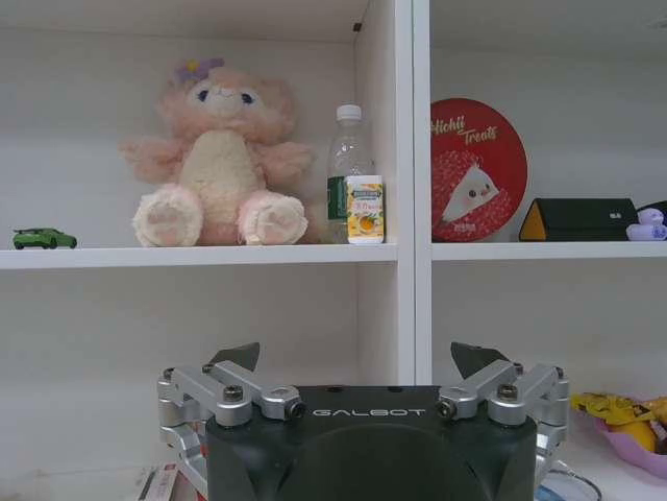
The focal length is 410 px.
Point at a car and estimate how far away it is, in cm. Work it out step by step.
Position in the image: (45, 239)
Endpoints: (13, 238), (75, 238)
Size in pixels = 75 - 13 = 62 px
Actual size: about 6.7 cm
Distance from the camera = focal length * actual size / size in pixels = 410 * 6.7 / 62 = 44.3 cm
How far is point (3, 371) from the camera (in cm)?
61.1
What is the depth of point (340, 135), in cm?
53.6
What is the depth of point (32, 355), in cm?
61.5
